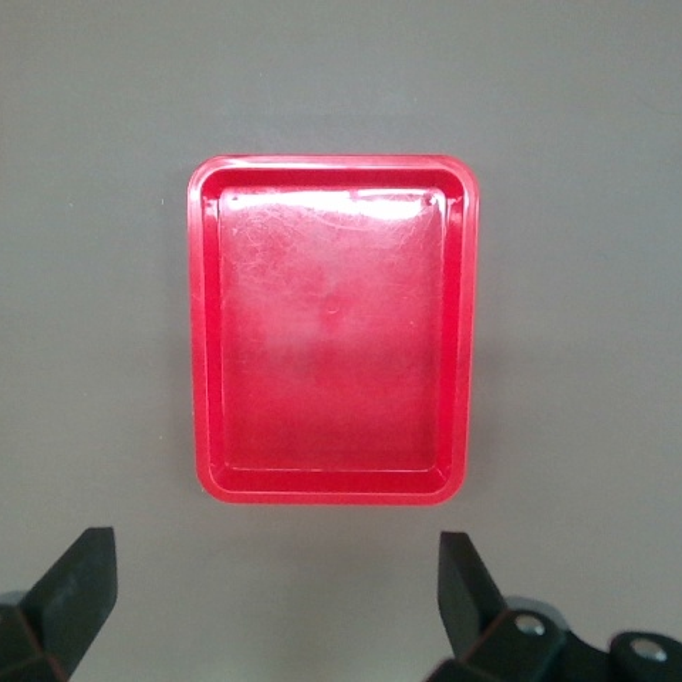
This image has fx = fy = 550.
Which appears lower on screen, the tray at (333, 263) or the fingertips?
the fingertips

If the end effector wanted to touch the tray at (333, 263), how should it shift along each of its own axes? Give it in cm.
right by 3 cm, up by 9 cm and forward by 38 cm

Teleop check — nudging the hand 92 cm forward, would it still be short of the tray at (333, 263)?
no

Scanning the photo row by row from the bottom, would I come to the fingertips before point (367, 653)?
no

